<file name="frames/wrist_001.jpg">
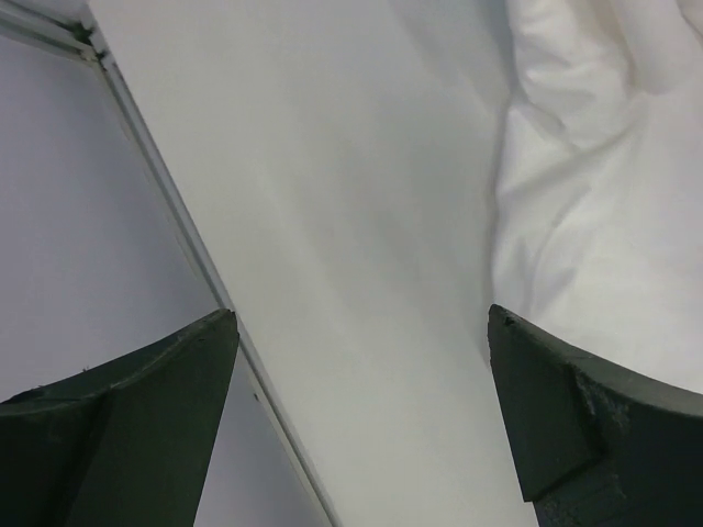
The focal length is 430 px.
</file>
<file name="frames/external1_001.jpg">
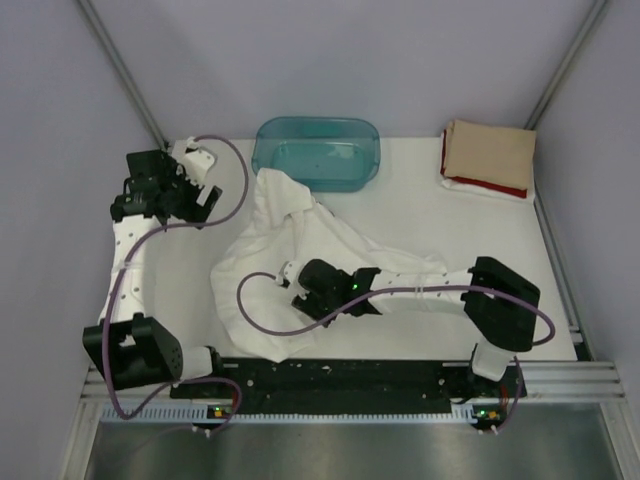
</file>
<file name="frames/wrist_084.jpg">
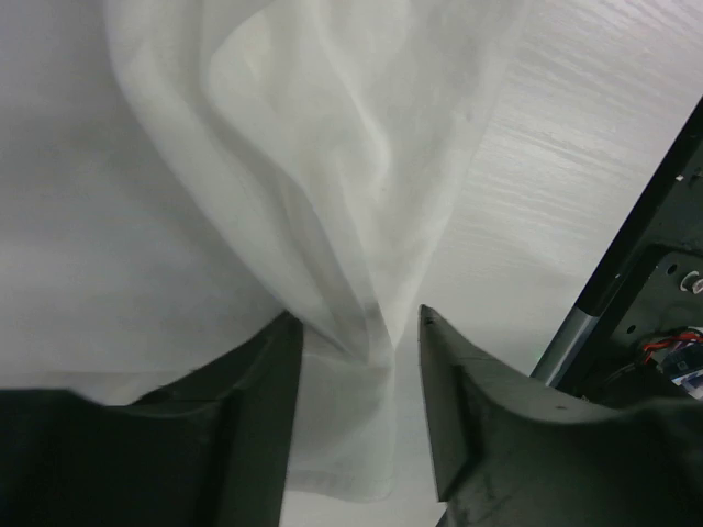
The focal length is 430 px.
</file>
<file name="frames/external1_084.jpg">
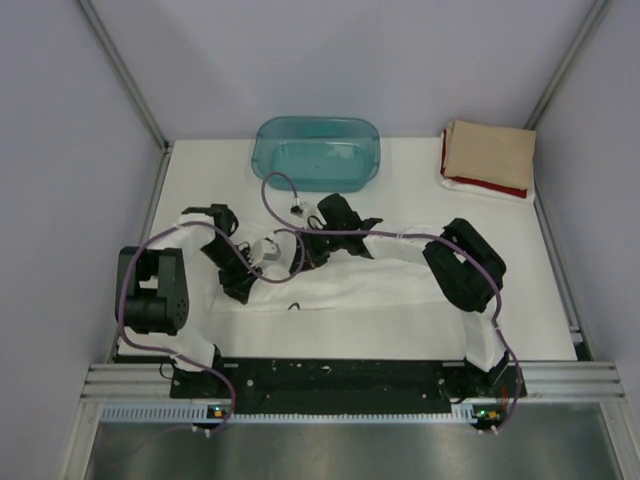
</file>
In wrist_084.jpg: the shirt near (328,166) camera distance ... 13.0 cm
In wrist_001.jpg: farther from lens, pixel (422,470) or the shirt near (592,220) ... Pixel (422,470)
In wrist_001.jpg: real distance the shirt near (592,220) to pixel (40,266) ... 42.4 cm
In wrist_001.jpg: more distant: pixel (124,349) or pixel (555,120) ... Pixel (124,349)
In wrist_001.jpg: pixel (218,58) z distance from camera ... 39.2 cm
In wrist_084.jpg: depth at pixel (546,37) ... 14.8 cm
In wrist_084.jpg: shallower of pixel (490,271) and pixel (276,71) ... Pixel (276,71)
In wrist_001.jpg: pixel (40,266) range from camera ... 34.0 cm
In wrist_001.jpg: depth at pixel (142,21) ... 41.6 cm
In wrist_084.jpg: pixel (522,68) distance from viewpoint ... 15.0 cm
